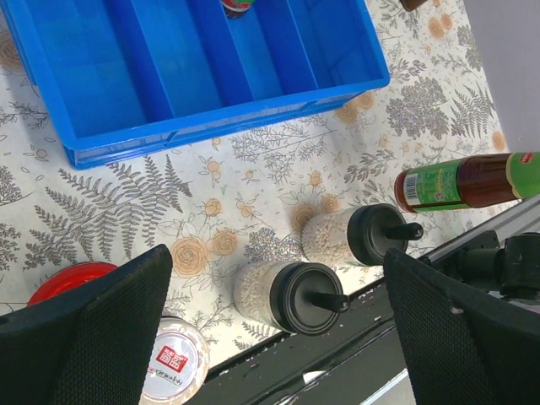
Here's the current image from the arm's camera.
the sauce bottle @ column 477, row 181 horizontal side vs hand - Right.
forward gap from the gripper tips along the gripper's pointing direction to the sauce bottle @ column 477, row 181 - 6.1 inches.
end effector lateral offset to the blue tray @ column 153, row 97 - Left by 4.7 inches.
